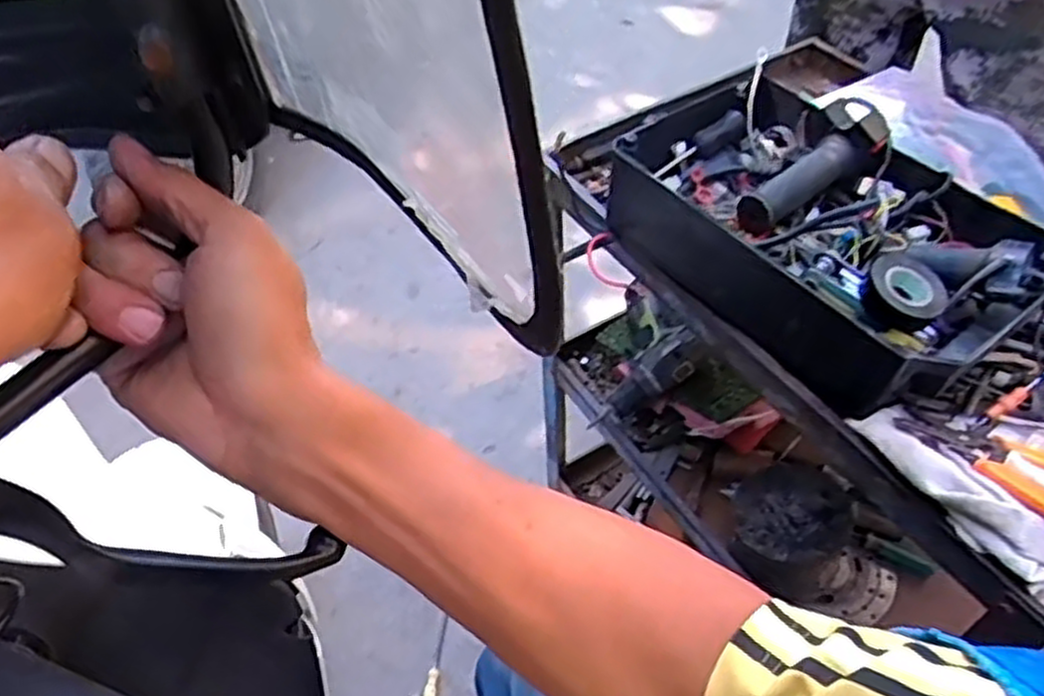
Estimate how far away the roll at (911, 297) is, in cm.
61.4
